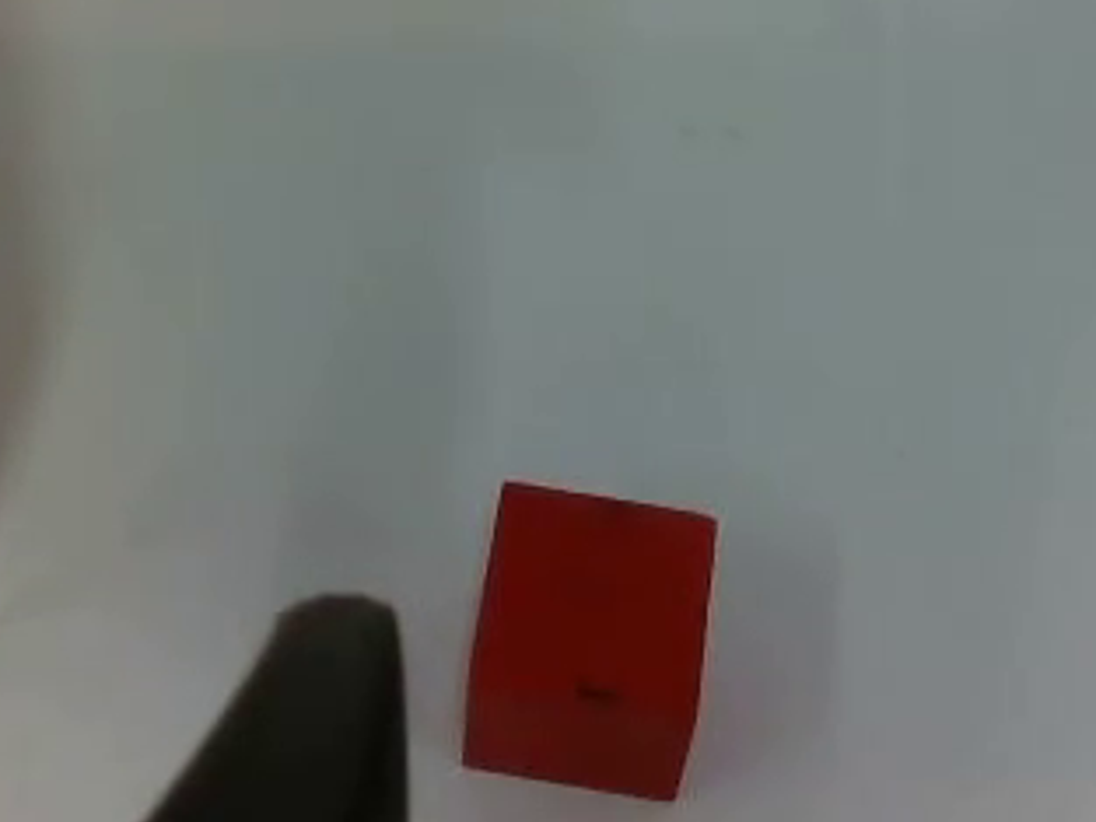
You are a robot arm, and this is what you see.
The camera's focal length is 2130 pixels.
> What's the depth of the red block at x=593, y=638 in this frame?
About 46.3 cm
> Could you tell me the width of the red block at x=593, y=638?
About 5.0 cm
